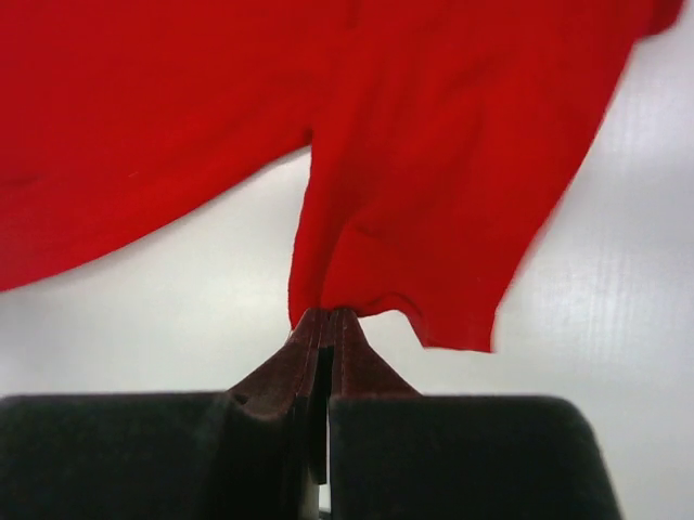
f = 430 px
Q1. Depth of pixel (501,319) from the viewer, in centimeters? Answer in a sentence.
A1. Looking through the camera, pixel (501,319) is about 25.9 cm away.

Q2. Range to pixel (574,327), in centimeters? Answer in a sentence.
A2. Looking through the camera, pixel (574,327) is about 25.0 cm away.

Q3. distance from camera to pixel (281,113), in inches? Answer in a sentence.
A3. From the lens, pixel (281,113) is about 10.7 in away.

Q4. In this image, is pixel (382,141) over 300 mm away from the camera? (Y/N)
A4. N

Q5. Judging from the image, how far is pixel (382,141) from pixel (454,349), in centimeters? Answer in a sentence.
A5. From pixel (382,141) to pixel (454,349) it is 13.6 cm.

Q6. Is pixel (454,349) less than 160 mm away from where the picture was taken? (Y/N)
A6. N

